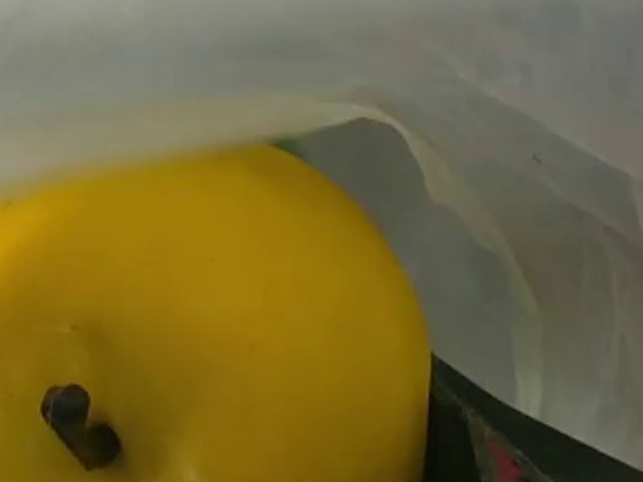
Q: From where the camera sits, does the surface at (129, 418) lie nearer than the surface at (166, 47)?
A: yes
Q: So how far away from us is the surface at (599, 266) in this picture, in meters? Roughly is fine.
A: about 0.18 m
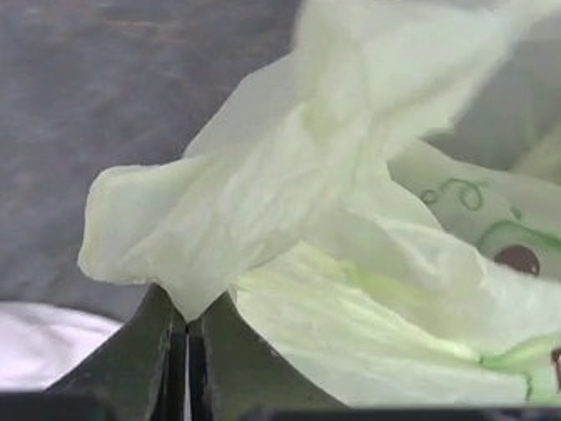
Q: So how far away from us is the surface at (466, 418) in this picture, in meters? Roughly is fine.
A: about 0.04 m
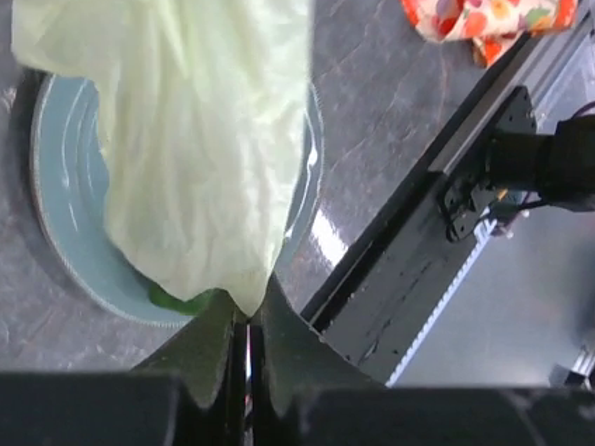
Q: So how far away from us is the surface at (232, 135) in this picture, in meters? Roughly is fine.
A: about 0.12 m
